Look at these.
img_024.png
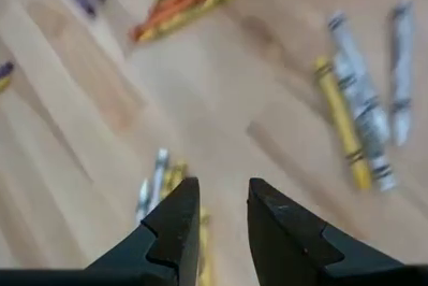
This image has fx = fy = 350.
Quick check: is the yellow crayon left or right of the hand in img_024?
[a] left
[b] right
[b] right

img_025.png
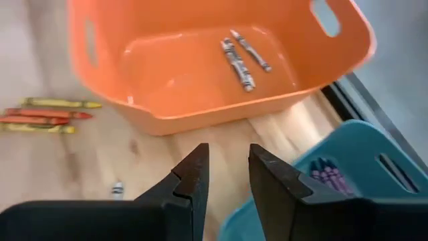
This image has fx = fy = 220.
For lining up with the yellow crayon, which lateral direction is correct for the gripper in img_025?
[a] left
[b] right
[a] left

